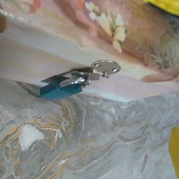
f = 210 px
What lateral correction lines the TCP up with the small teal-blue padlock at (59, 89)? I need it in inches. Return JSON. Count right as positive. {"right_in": -0.5}
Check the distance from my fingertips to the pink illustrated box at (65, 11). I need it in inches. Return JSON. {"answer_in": 2.5}
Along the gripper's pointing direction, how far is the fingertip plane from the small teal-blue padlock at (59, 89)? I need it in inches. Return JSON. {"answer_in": 2.3}
